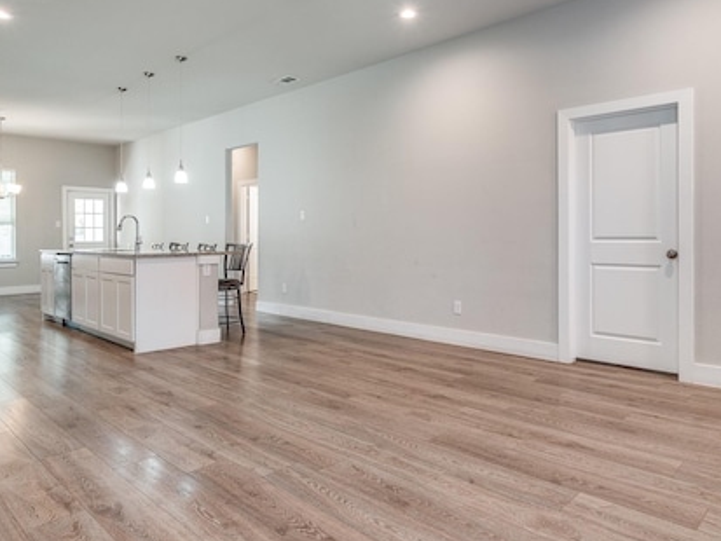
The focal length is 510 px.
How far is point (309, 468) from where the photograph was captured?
2.39 m

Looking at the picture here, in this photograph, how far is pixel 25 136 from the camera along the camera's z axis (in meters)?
9.67

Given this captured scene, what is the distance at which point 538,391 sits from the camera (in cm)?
345

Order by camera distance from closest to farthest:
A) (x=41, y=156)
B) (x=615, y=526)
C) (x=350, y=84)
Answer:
(x=615, y=526), (x=350, y=84), (x=41, y=156)

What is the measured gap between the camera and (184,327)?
5.00 metres

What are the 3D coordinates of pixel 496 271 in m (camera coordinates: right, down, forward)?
(1.25, 0.00, 4.59)

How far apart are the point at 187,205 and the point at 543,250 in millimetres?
6509

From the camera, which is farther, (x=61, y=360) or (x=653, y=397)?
(x=61, y=360)

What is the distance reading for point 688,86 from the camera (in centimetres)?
344

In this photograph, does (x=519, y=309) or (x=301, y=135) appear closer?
(x=519, y=309)

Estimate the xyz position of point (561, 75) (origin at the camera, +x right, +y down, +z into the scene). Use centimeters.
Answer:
(167, -162, 406)

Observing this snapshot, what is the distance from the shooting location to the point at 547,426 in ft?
9.32

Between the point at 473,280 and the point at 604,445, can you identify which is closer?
the point at 604,445

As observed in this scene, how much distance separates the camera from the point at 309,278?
652 centimetres

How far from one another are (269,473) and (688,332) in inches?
119

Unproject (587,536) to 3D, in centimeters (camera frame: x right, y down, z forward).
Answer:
(80, 93, 183)

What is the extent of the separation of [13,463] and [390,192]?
3.98 meters

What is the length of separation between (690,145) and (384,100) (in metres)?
3.06

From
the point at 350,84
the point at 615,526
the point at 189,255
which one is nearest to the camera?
the point at 615,526

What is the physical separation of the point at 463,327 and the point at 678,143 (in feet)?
7.78

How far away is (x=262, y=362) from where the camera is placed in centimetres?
437

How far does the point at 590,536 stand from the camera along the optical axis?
1830 millimetres

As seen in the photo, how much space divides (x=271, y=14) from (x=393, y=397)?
3.35 meters
